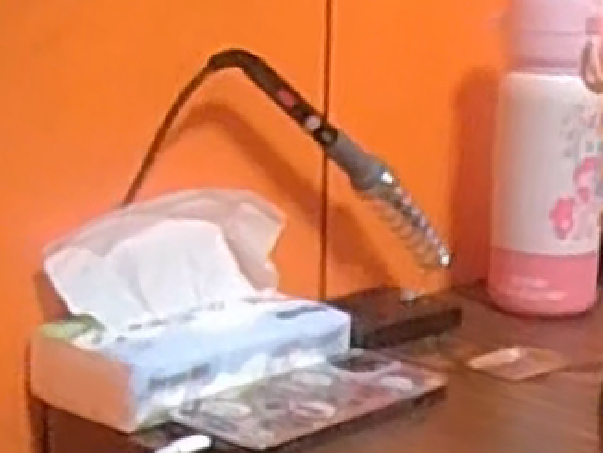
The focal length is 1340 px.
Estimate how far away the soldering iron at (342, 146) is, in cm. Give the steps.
Edge pixels: (224, 49), (450, 259)
True size across the view ≈ 17.8 cm
Size in pixels = sqrt((450 - 224)^2 + (259 - 49)^2) = 309 px
Distance = focal length * true size / size in pixels = 1340 * 17.8 / 309 = 77.2 cm
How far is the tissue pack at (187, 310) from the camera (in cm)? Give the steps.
Edge pixels: (45, 404), (319, 302)
True size across the view ≈ 15.1 cm
Size in pixels = sqrt((319 - 45)^2 + (404 - 302)^2) = 292 px
Distance = focal length * true size / size in pixels = 1340 * 15.1 / 292 = 69.3 cm
